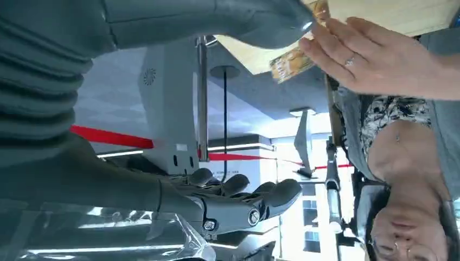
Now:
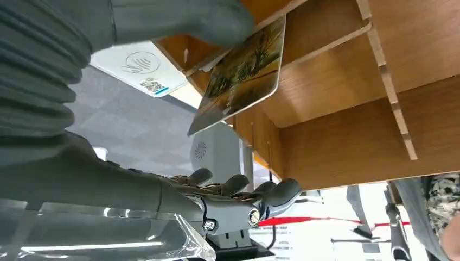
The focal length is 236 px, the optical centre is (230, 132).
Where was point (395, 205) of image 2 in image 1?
[334, 145]
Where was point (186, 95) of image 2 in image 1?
out of view
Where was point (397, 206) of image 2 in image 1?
[336, 146]
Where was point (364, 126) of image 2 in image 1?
out of view
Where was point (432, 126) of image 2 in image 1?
out of view
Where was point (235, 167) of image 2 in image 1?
[187, 98]
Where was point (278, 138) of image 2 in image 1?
out of view
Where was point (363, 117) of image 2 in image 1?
out of view
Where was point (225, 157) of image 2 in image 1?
[177, 86]
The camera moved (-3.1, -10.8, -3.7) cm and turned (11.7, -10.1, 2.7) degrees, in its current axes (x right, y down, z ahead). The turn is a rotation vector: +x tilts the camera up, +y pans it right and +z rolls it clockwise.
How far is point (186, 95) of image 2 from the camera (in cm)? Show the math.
Match in image 1: out of view, so can't triangulate
Depth ≈ 30.6 cm
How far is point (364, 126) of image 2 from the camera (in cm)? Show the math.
Match in image 1: out of view, so can't triangulate
Depth ≈ 17.8 cm
